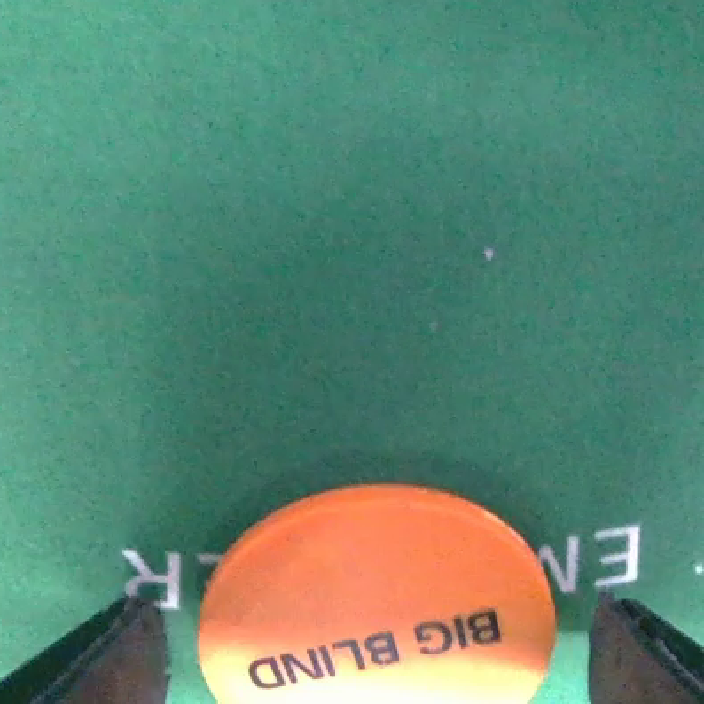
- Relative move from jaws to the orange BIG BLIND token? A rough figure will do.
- 0 mm to the left / 3 mm up / 2 mm back
